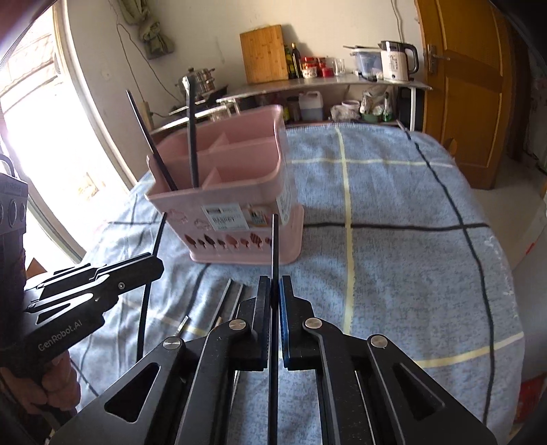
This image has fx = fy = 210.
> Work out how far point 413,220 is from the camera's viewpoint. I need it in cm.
21.8 centimeters.
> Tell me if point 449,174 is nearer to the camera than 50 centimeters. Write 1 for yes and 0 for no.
1
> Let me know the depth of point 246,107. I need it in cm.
117.5 centimeters.
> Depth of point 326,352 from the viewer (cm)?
6.3 centimeters.
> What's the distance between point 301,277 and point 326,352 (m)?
0.149 meters.
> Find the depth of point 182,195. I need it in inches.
7.0 inches.
